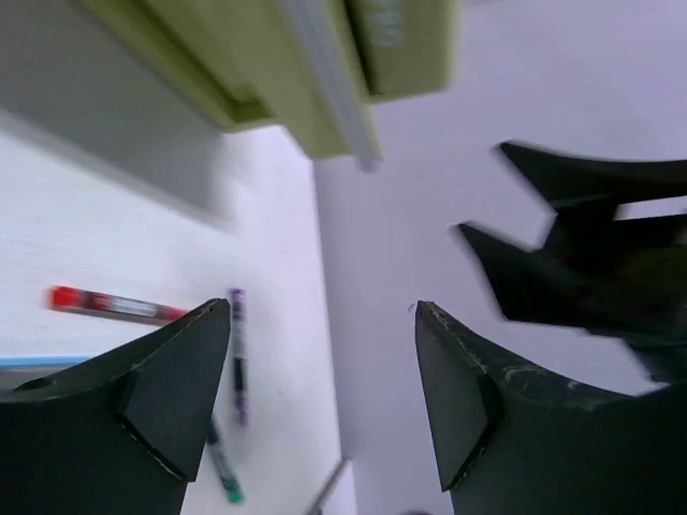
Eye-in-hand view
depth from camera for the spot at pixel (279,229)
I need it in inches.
~19.9 in
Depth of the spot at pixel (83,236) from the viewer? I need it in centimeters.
~21.0 cm
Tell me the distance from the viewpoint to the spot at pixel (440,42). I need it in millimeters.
~285 mm
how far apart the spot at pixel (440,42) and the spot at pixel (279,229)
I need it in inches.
~11.1 in
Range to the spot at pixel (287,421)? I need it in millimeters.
~445 mm
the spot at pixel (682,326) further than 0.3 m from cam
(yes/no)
no
